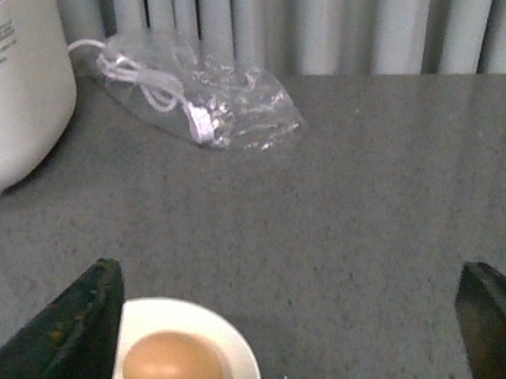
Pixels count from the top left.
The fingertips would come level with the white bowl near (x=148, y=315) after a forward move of 15.9 cm.
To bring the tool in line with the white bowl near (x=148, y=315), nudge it left.
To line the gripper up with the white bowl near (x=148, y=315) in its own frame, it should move 5.7 cm left and 17.6 cm down.
